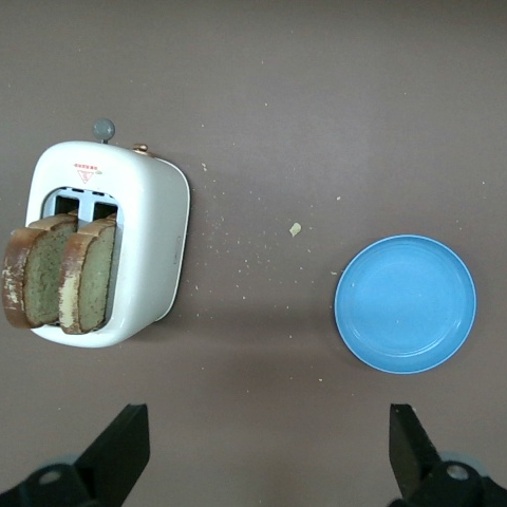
Prompt: To have my jaws aim straight at the slice @ (31, 274), which way in my camera view: up or down?
[A] up [B] down
Response: [A] up

Prompt: Find the distance between the slice @ (31, 274) and the camera.
[A] 72.4 centimeters [B] 141.3 centimeters [C] 37.1 centimeters
Response: [C] 37.1 centimeters

Prompt: By how much, and which way, is the slice @ (31, 274) off to the side of the gripper?
[A] right 23.2 centimeters [B] left 23.2 centimeters
Response: [B] left 23.2 centimeters

